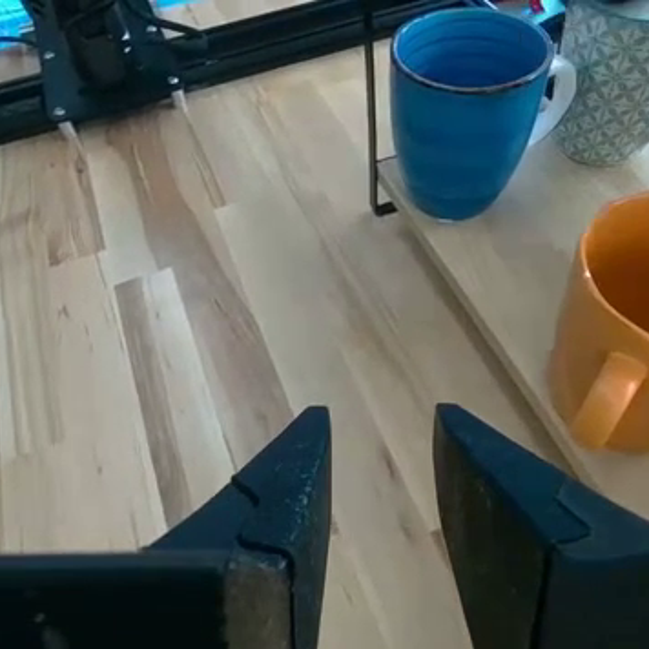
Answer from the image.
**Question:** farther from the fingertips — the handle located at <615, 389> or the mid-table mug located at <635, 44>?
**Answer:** mid-table mug

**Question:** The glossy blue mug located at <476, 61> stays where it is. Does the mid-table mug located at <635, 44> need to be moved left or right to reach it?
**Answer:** left

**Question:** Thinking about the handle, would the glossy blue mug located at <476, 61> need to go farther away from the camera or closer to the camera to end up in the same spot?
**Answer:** closer

